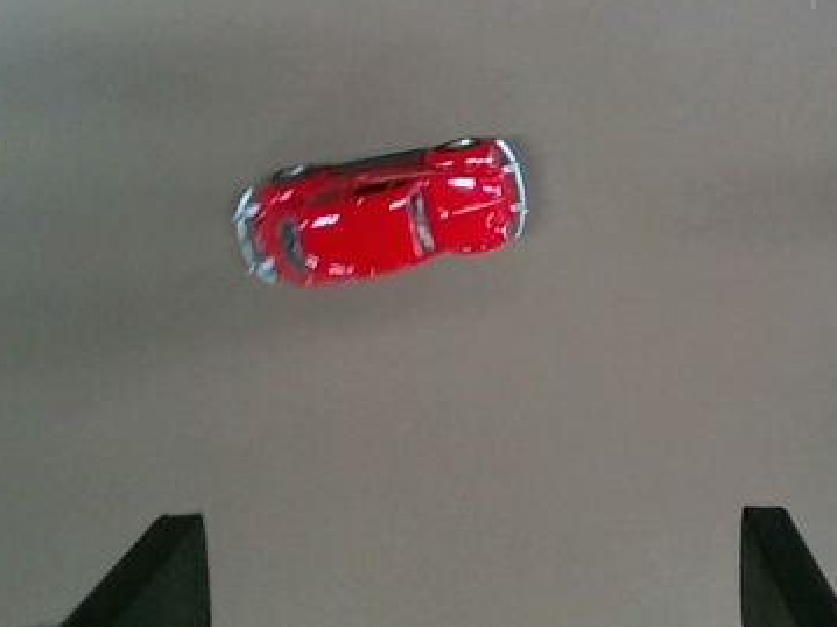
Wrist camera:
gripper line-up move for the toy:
5.0 cm to the left, 3.5 cm up.
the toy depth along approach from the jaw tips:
19.7 cm.
